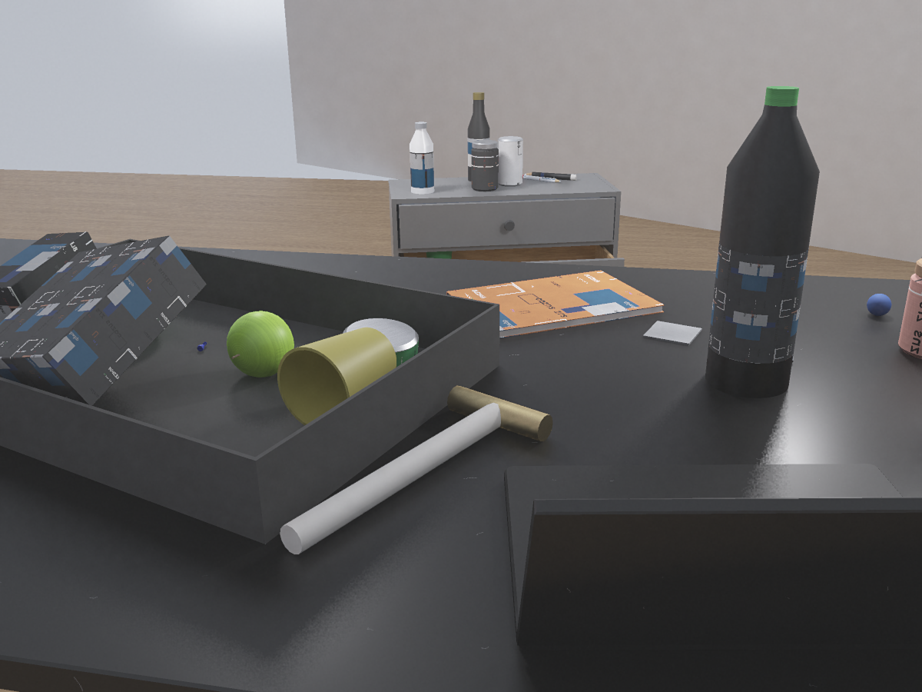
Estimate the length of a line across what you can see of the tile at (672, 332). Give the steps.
Actual size ≈ 5.6 cm
Edges: (649, 329), (695, 336)
Size in pixels = √((695 - 649)² + (336 - 329)²) = 47 px
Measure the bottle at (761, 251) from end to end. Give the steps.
Actual size ≈ 31.3 cm
Edges: (741, 396), (785, 86)
Size in pixels = √((785 - 741)² + (396 - 86)²) = 313 px
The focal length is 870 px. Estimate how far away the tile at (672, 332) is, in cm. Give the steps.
Depth = focal length · actual size / size in pixels = 870 · 5.6 / 47 = 103.7 cm
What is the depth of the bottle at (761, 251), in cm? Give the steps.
Depth = focal length · actual size / size in pixels = 870 · 31.3 / 313 = 87.0 cm
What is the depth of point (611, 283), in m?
1.248
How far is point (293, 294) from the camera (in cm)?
112.6
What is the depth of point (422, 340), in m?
1.045
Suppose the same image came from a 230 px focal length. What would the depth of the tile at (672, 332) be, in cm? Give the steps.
Depth = focal length · actual size / size in pixels = 230 · 5.6 / 47 = 27.4 cm
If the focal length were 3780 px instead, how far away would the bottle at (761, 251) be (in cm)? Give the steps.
Depth = focal length · actual size / size in pixels = 3780 · 31.3 / 313 = 378.0 cm
